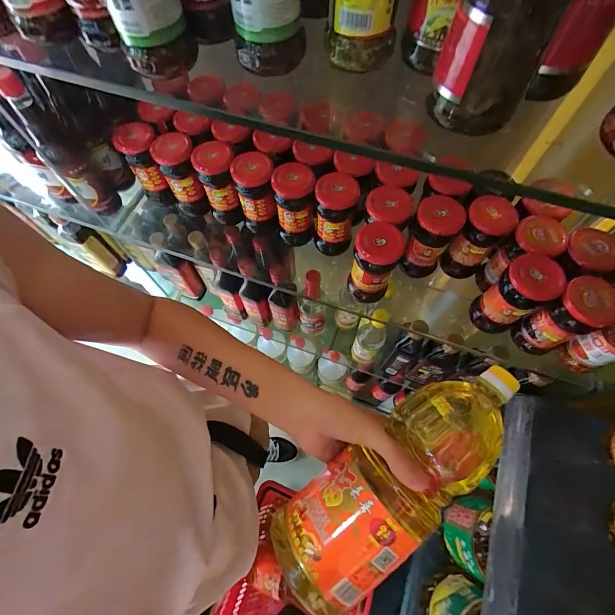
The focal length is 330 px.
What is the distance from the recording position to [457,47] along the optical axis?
233mm

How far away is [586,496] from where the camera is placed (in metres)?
0.54

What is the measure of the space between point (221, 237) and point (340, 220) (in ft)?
1.38

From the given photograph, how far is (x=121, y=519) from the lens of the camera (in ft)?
0.80

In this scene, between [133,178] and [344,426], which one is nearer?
[344,426]

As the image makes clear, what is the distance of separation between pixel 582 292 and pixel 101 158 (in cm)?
77.9

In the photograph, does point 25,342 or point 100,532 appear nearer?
point 25,342

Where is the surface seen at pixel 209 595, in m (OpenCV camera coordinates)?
(-0.119, 0.348, 0.398)

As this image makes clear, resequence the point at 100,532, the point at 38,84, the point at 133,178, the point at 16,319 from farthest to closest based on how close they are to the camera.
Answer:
the point at 133,178, the point at 38,84, the point at 100,532, the point at 16,319

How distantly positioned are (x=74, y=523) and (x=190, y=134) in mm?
558

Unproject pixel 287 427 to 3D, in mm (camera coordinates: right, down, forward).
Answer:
(-21, 125, 344)

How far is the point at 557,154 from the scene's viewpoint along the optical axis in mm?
636

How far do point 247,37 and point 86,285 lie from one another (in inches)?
10.45

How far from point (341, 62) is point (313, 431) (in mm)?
348

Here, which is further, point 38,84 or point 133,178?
point 133,178

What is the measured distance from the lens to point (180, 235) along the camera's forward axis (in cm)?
75.5

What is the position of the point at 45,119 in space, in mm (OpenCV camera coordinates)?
(-424, -305, 535)

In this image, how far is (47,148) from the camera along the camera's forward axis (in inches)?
19.83

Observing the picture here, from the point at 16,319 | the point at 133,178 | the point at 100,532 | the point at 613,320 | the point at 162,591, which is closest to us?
the point at 16,319

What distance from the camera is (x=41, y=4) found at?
0.29 m

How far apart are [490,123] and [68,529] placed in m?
0.40

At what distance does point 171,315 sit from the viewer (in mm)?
406

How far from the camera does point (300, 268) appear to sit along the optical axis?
1.33 meters
